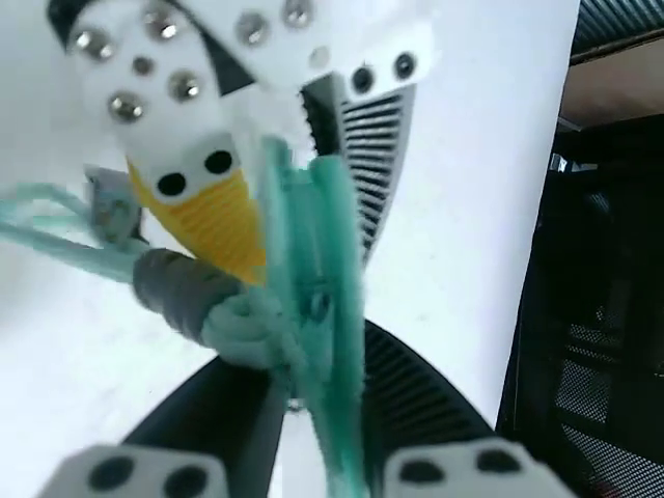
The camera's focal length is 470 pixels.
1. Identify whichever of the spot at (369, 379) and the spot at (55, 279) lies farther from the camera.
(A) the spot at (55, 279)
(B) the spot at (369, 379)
(A) the spot at (55, 279)
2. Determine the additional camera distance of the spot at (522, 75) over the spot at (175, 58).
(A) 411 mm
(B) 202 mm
(A) 411 mm
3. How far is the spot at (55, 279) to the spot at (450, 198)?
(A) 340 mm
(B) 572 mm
(A) 340 mm
